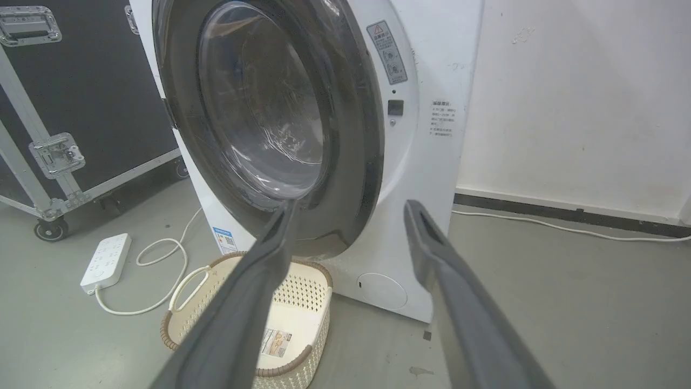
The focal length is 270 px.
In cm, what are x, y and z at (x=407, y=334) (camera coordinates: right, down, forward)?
(14.1, 31.4, 58.3)

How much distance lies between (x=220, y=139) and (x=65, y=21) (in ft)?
2.644

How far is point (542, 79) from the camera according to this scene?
0.695 meters

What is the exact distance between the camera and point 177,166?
4.295 feet

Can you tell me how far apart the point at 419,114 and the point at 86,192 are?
1.186 meters

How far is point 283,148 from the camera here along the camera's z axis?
0.540 m

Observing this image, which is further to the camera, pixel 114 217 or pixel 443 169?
pixel 114 217

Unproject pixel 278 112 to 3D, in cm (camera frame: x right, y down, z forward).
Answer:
(-12.4, -15.5, 50.4)

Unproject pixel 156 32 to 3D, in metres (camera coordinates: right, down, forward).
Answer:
(-0.325, -0.280, 0.443)

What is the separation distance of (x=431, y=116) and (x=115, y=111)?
118.6cm

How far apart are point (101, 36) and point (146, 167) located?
0.504 m

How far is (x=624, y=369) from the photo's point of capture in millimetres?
469

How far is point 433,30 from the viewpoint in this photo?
305 mm

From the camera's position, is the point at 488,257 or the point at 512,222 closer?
the point at 488,257

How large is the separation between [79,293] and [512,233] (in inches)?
52.40

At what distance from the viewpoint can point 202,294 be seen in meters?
0.568

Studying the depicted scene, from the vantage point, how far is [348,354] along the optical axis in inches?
21.83

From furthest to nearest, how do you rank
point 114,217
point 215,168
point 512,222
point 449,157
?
point 114,217 > point 512,222 > point 215,168 > point 449,157

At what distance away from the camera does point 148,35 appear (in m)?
0.486

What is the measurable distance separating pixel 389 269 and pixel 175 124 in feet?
1.708

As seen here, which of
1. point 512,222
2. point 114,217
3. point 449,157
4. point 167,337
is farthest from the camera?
point 114,217

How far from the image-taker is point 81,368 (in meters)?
0.553
